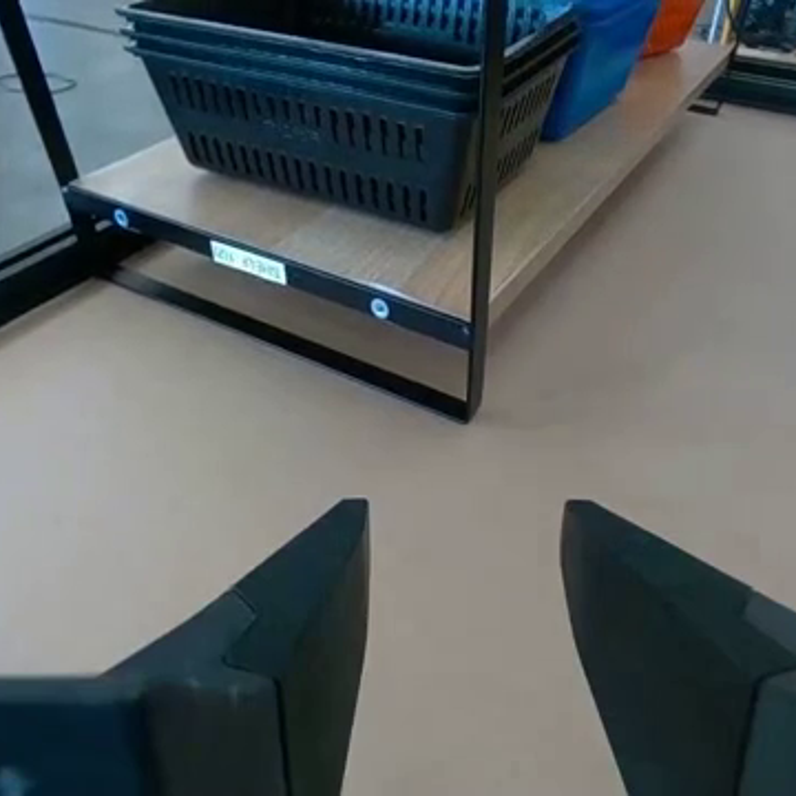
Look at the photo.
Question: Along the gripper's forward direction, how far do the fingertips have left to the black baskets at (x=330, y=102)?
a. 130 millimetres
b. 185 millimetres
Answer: b

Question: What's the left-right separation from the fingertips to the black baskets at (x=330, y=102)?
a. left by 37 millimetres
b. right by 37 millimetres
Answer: a

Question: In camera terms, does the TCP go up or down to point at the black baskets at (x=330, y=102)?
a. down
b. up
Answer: b

